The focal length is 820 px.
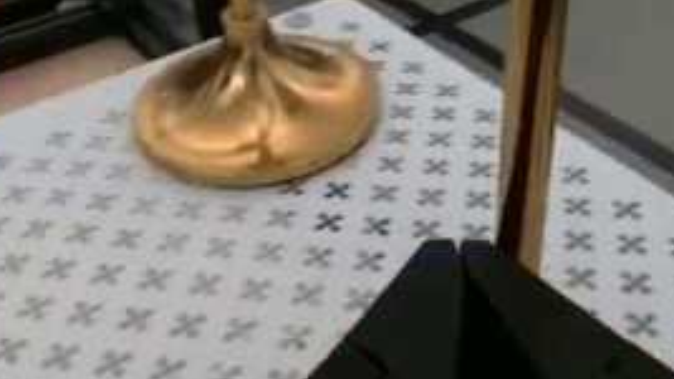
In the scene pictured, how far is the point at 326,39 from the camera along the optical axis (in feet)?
0.82

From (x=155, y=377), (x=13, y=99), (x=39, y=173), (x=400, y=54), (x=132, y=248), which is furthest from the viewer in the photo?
(x=13, y=99)

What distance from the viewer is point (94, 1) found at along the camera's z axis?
533mm

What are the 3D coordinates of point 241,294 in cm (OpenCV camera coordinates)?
(-2.0, 2.1, 17.2)

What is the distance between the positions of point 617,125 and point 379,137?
176.8 centimetres

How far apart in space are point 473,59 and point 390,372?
2046mm

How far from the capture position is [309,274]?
0.17 metres

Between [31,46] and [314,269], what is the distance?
408 millimetres

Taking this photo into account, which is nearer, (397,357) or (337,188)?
(397,357)

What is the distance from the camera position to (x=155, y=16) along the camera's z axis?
1.732 ft

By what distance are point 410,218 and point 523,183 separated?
0.09 metres

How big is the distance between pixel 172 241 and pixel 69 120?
0.06 metres

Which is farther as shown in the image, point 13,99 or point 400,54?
point 13,99

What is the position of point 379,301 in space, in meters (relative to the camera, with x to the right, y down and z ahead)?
(0.005, 0.012, 0.086)

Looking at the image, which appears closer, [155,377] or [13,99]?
[155,377]

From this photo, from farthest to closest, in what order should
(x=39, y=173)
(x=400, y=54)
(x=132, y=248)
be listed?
(x=400, y=54)
(x=39, y=173)
(x=132, y=248)

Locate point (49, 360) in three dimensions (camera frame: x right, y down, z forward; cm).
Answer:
(-5.6, 3.3, 16.3)

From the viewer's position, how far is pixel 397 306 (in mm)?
83

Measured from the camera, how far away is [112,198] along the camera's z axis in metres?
0.20

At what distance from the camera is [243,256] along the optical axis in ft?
0.59

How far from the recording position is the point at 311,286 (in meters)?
0.17

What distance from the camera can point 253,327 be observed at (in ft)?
0.54

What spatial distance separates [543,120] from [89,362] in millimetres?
110
